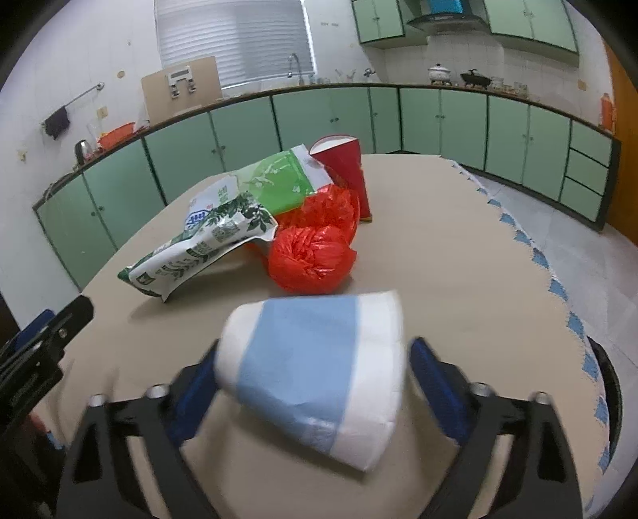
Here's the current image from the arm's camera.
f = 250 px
(1) Can you tell how far the surface at <404, 166> is from the camera, in centimeters? Number only.
Solution: 36.7
(2) Am I right that the surface at <174, 286> is closer to the camera than the surface at <278, 260>, or not? (yes/no)
Solution: no
(3) So is the surface at <295, 305> further from the camera than 7.5 centimeters, would you say? (yes/no)
Solution: yes
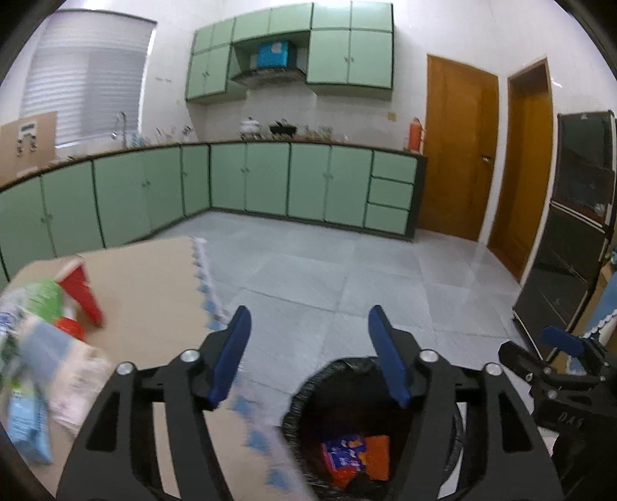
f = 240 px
(4) Can you tell how far the surface at <398, 218> is from the camera, in centimeters? Number only.
Solution: 195.8
(5) Am I right that the surface at <296, 235> is closer to the camera than the surface at <148, 273>, or not? (yes/no)
Solution: no
(6) So is the surface at <411, 112> further from the camera than 100 centimeters, would you say? (yes/no)
Solution: yes
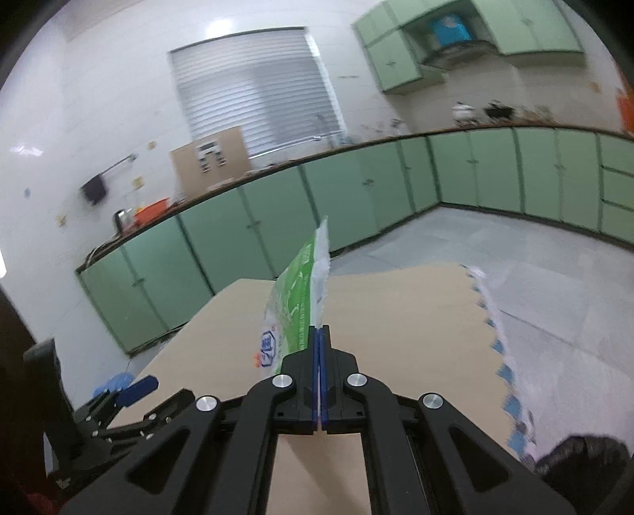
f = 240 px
(7) Can you tell how far the surface at <454, 277> is from the camera, in centimeters? Number only.
Solution: 33.2
(8) Am I right that the surface at <344, 327> is closer to the camera than the surface at <294, 143>, or not? (yes/no)
Solution: yes
(9) So is the surface at <211, 249> further from the camera than 70 centimeters, would you say? (yes/no)
Solution: yes
